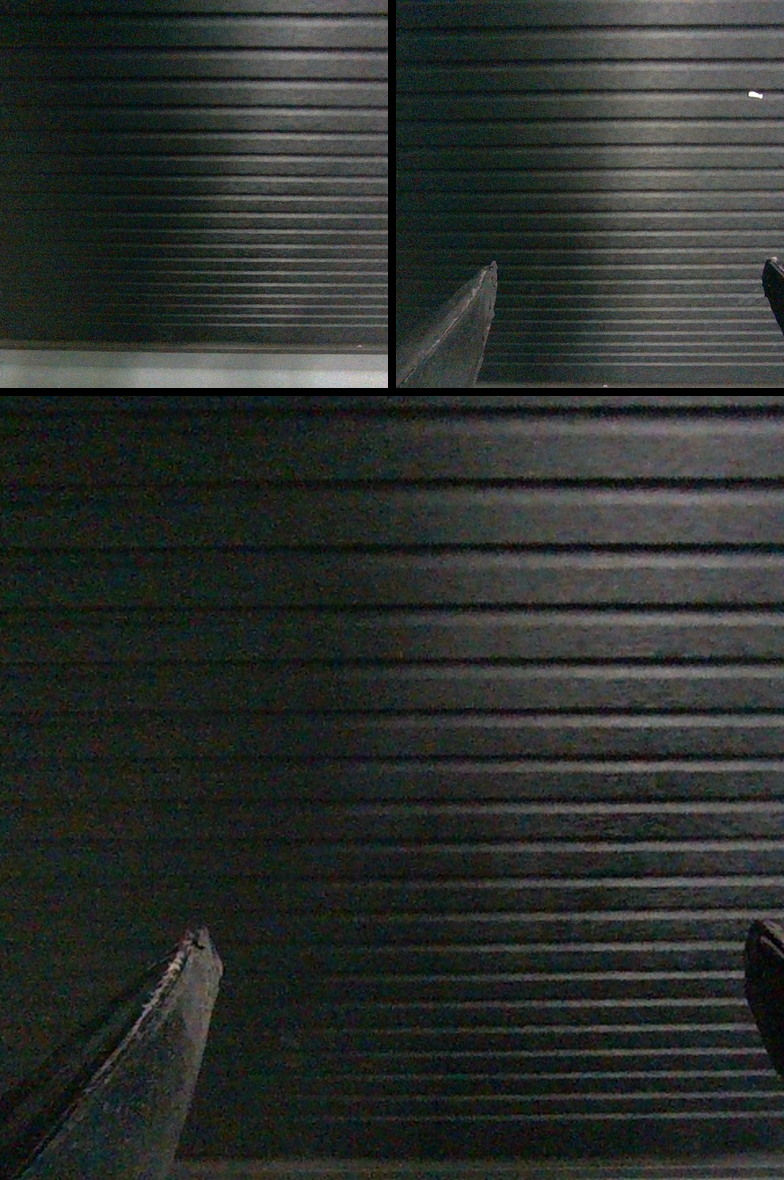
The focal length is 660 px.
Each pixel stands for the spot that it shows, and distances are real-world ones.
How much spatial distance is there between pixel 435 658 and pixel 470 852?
0.10 m

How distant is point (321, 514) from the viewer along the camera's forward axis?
0.810 ft

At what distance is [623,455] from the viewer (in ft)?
0.77

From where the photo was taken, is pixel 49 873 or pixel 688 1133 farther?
pixel 688 1133

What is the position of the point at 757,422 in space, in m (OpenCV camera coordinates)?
(0.131, -0.131, 0.231)

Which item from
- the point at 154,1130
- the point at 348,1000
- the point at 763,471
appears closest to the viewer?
the point at 154,1130

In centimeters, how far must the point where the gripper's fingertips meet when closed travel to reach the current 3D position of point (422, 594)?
18.9

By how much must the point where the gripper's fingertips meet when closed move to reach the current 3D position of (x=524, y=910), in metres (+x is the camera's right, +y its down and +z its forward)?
(0.057, 0.039, 0.237)

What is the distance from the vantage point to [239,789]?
30.4cm

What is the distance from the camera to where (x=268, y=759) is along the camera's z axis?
0.30 m

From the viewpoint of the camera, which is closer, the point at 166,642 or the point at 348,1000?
the point at 166,642

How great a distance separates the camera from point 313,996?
1.213 ft

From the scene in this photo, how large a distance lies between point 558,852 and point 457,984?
0.348 ft

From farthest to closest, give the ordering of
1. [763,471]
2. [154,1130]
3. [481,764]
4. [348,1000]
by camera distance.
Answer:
[348,1000], [481,764], [763,471], [154,1130]

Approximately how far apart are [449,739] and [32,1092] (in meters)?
0.23

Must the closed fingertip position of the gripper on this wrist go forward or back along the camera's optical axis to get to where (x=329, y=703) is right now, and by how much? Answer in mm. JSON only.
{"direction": "forward", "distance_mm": 184}

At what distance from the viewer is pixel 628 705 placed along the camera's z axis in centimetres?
28.1

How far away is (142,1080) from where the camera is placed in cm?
7.2

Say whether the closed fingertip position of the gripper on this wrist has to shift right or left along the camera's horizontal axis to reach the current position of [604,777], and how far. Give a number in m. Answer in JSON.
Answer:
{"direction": "right", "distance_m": 0.086}

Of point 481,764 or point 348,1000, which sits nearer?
point 481,764

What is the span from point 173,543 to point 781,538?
0.23 metres

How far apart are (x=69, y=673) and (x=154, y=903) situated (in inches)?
4.76

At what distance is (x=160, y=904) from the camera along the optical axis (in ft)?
1.10

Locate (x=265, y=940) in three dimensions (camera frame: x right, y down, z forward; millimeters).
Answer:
(-67, 82, 350)

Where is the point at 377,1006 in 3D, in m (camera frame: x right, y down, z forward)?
(-0.008, 0.126, 0.376)

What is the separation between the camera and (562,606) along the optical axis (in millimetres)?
265

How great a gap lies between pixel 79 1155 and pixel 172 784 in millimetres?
253
